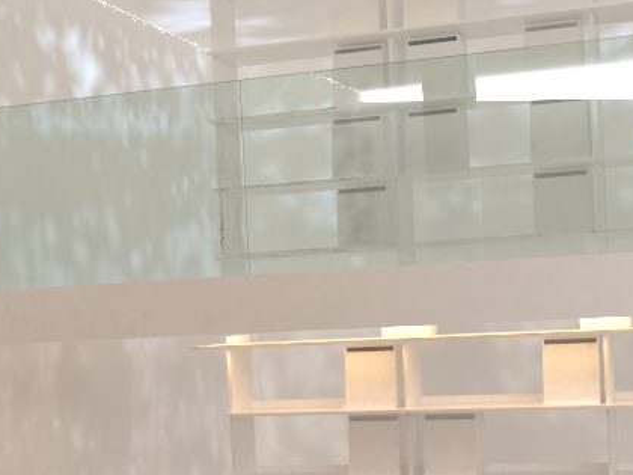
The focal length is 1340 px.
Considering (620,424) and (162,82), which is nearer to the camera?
(162,82)

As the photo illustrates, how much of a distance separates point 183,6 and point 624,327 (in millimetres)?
3964

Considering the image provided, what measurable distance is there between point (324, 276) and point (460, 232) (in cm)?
53

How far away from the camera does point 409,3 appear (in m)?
6.29

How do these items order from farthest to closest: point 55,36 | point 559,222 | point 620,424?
point 620,424 → point 55,36 → point 559,222

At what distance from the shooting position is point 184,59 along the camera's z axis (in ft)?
31.6

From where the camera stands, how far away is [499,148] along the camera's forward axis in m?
4.96

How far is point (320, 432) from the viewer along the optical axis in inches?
416

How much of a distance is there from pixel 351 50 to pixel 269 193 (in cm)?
147

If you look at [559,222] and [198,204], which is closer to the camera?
[559,222]

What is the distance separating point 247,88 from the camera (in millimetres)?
5258

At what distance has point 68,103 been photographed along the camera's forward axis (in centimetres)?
548

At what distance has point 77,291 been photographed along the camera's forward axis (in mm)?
5320

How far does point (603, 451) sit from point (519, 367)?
87 cm

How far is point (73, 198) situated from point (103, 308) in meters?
0.50

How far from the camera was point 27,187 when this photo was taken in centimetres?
553

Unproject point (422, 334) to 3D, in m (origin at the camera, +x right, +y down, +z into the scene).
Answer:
(0.49, 0.45, 6.18)

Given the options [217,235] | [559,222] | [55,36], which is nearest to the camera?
[559,222]

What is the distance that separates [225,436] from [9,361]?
3184 mm

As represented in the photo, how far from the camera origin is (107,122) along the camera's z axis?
214 inches

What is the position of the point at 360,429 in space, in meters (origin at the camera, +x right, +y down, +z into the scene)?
(0.21, 0.90, 6.28)

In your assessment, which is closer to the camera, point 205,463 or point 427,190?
point 427,190

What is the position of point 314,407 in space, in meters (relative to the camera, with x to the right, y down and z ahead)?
(-0.01, 0.83, 6.46)
